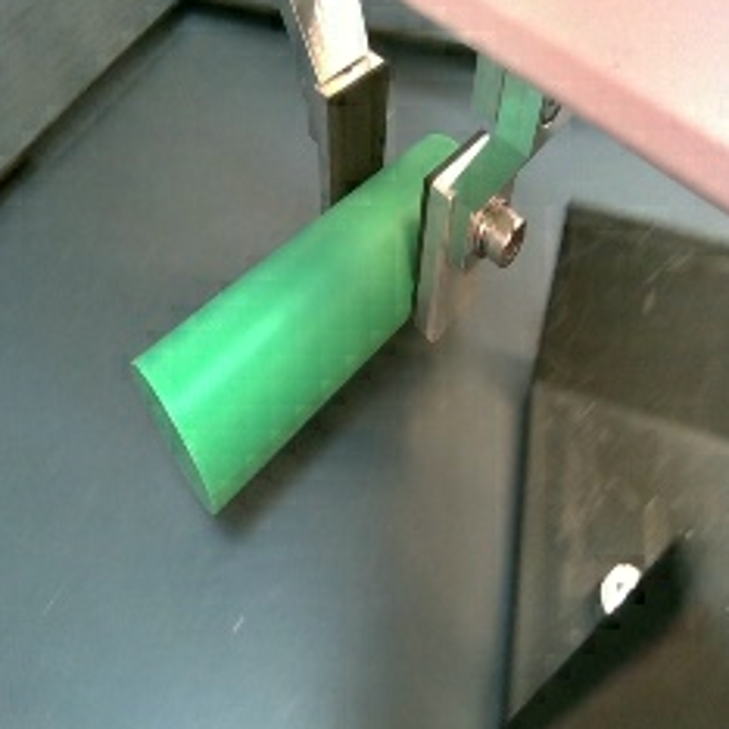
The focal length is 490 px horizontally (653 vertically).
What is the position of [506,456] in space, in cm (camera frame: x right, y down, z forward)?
(4.0, 2.0, 13.9)

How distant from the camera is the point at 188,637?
114 mm

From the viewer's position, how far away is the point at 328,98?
0.403 feet

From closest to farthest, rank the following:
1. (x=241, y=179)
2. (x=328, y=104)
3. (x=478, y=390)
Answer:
1. (x=328, y=104)
2. (x=478, y=390)
3. (x=241, y=179)

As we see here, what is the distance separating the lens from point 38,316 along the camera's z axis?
160 millimetres

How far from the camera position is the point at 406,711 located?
4.23 inches

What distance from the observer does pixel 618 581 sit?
10.9cm

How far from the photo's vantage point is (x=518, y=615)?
11.2cm

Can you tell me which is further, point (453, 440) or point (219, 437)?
point (453, 440)

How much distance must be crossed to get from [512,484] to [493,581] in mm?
22

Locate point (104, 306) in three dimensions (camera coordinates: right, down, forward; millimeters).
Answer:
(-88, -15, 163)

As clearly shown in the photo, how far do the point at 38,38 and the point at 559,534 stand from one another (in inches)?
9.64

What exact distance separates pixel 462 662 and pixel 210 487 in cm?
6.5

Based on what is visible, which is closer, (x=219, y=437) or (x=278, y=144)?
(x=219, y=437)

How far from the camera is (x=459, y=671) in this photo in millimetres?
112

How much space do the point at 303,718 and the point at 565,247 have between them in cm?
11.3

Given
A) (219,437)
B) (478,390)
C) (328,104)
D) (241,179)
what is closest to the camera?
(219,437)

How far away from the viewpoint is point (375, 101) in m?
0.133

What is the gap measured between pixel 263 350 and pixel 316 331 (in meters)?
0.013

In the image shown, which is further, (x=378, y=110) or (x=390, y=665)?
(x=378, y=110)

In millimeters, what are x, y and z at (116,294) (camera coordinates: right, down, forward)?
(-85, -18, 166)

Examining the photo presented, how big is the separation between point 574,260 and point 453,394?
4.5cm

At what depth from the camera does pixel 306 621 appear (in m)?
0.116
